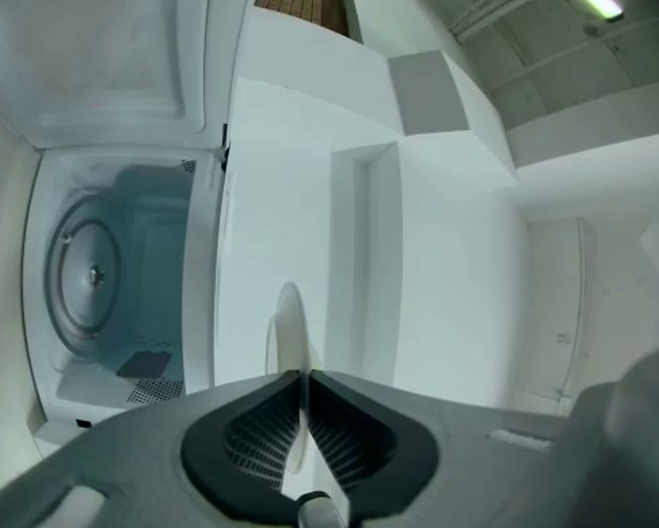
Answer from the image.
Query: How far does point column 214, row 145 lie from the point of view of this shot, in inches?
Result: 6.8
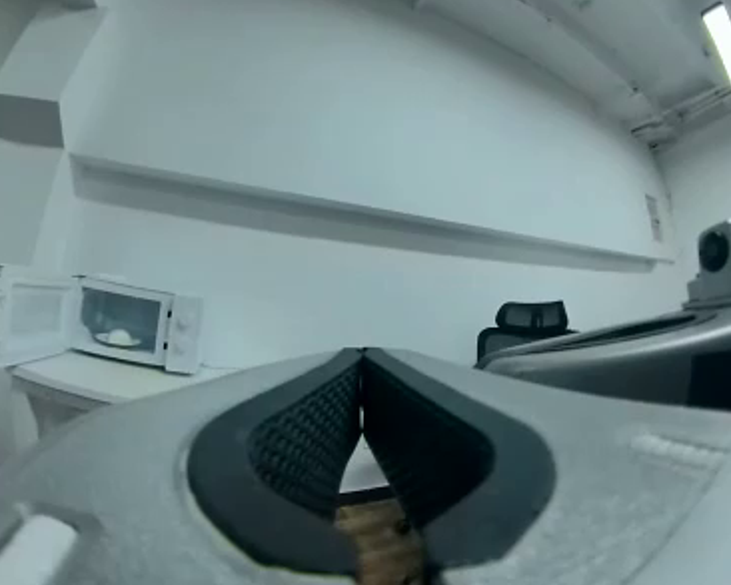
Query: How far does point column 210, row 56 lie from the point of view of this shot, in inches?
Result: 41.6
